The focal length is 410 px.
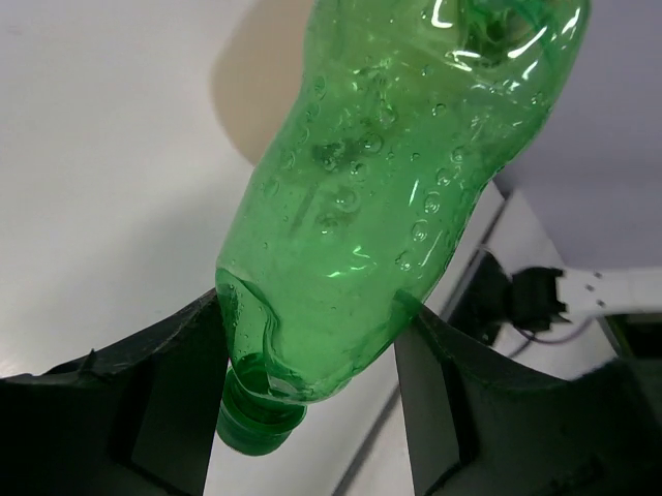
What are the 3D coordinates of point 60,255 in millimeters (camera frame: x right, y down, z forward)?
(-228, 3, 339)

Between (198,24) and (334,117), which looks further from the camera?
(198,24)

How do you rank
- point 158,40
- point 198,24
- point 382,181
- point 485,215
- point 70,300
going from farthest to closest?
point 485,215 > point 198,24 > point 158,40 > point 70,300 > point 382,181

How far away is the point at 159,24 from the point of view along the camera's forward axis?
16.89 inches

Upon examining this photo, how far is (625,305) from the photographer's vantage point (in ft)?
1.569

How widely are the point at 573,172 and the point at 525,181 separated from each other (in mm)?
83

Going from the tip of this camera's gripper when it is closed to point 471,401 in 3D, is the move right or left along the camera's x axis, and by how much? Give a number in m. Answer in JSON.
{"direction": "right", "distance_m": 0.029}

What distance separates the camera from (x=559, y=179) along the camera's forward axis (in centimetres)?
74.3

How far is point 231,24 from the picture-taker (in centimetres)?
48.1

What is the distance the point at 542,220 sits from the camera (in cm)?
81.5

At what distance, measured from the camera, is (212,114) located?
445mm

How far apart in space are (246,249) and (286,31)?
303 millimetres

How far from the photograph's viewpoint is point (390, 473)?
1.618 ft

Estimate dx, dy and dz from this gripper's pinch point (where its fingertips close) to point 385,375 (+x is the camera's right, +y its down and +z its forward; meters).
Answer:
(0.076, 0.143, 0.373)

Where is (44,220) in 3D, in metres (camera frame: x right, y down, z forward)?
(-0.240, -0.026, 0.337)

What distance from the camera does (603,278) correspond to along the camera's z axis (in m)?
0.501

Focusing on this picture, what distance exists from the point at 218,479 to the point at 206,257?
0.699 feet

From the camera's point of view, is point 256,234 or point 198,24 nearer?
point 256,234

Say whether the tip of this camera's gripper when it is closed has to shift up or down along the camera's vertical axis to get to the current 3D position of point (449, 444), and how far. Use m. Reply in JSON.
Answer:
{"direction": "down", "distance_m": 0.021}

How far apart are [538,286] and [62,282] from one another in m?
0.549

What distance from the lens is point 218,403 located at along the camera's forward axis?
0.127 m

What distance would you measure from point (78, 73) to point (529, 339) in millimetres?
768

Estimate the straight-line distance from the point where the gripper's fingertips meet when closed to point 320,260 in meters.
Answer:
0.059

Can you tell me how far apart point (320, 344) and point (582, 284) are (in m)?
0.527

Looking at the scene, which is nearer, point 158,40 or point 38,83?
point 38,83

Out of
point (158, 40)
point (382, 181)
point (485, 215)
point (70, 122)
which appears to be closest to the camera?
point (382, 181)

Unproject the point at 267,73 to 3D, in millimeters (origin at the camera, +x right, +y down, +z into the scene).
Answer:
(-59, -164, 372)
